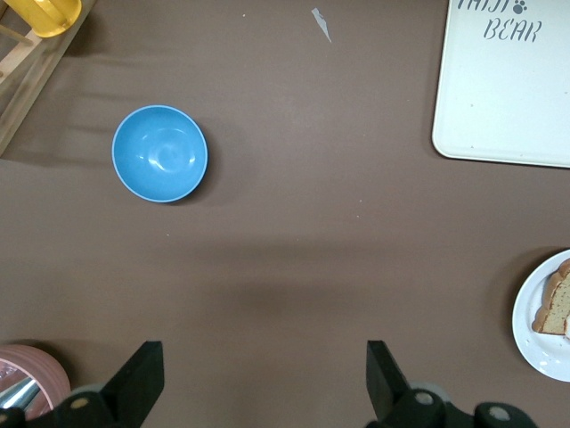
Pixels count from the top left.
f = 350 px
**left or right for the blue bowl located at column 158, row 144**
Going by the photo, left.

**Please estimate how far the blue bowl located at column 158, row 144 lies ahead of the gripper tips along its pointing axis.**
Around 14.8 in to go.

